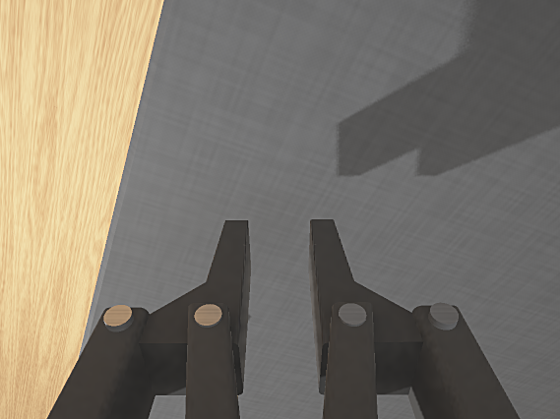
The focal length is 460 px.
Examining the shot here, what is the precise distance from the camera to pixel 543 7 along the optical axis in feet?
0.29

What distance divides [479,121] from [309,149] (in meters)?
0.04

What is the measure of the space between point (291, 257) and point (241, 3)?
7.1 centimetres

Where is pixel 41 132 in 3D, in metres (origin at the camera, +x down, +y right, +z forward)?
(-0.164, -0.505, 0.956)

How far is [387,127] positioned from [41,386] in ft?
6.04

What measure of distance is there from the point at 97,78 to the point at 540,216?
90.6 cm

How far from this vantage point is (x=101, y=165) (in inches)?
39.79

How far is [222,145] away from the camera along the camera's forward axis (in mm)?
109

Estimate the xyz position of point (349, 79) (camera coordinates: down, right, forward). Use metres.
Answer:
(-0.028, 0.015, 0.098)

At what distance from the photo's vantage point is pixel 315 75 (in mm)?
98

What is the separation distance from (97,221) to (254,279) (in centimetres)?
107.2

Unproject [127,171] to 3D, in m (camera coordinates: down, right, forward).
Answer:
(-0.010, -0.039, 0.114)

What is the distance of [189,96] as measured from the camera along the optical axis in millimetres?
101

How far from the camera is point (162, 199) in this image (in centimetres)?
11.9

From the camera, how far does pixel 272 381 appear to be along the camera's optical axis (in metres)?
0.17

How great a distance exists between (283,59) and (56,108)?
960mm

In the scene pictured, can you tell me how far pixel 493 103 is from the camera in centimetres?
10.2

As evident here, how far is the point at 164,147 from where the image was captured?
0.11m
